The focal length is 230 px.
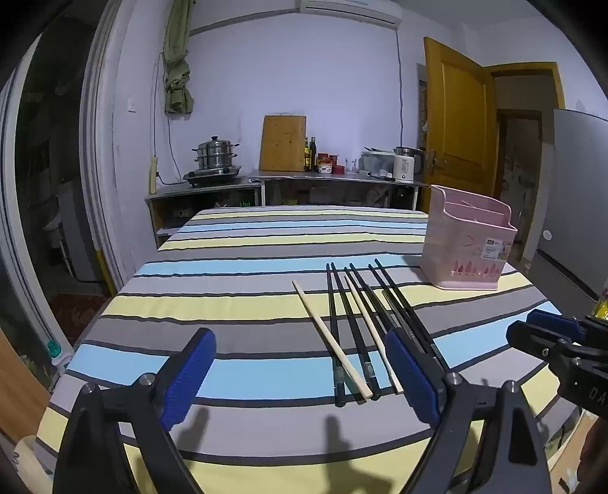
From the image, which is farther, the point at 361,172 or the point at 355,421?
the point at 361,172

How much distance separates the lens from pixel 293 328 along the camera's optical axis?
23.9 cm

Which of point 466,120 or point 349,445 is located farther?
point 466,120

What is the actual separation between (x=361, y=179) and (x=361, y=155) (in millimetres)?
428

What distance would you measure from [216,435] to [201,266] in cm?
27.4

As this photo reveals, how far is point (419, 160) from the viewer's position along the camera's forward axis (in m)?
1.29

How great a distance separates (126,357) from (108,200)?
1.16m

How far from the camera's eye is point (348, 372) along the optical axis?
0.18m

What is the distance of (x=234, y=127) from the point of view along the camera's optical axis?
1476mm

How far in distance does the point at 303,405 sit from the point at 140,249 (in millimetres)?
1429

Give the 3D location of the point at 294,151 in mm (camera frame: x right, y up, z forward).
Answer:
(-49, 821, 1543)

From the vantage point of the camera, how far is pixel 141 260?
119.4 cm

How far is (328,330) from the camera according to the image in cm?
23.0

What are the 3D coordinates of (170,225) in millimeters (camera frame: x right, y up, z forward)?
(-870, 264, 1366)

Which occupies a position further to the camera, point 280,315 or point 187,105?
point 187,105

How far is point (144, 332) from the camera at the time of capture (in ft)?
0.70

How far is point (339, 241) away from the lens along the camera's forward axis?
1.482ft

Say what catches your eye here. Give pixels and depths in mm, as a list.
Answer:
- striped cloth (236, 243): 439 mm
